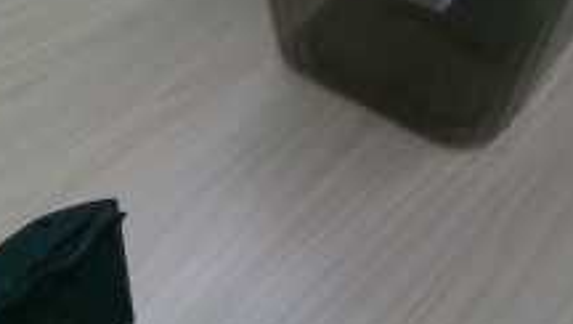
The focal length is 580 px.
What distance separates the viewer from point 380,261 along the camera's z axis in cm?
22.4

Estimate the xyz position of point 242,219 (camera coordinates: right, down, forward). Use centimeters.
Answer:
(-1.7, 2.4, 24.2)

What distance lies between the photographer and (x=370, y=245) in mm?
229

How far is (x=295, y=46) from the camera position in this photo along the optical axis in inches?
11.03

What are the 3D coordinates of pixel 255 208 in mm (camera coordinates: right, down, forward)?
(-12, 20, 245)

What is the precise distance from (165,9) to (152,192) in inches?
5.00

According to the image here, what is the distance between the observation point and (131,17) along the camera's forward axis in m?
0.331

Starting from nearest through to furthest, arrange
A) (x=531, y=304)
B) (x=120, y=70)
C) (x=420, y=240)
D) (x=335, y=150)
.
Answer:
(x=531, y=304) → (x=420, y=240) → (x=335, y=150) → (x=120, y=70)

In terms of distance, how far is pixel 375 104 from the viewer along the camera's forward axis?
277mm

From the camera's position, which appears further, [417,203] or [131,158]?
[131,158]

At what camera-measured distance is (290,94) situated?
286 millimetres

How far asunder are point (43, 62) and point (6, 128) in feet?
0.151

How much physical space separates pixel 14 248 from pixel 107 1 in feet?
0.962

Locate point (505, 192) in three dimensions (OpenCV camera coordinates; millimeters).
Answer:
(96, 13, 241)

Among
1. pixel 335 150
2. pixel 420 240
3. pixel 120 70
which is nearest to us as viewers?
pixel 420 240

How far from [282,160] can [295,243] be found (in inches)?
1.71

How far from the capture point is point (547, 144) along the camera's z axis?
0.257 m

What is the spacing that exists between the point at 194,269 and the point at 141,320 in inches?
1.05

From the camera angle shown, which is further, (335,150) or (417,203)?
(335,150)

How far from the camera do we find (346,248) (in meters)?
0.230

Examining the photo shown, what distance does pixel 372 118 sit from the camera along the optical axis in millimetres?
273

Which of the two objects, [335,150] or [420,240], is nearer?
[420,240]

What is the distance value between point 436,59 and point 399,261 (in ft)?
0.277
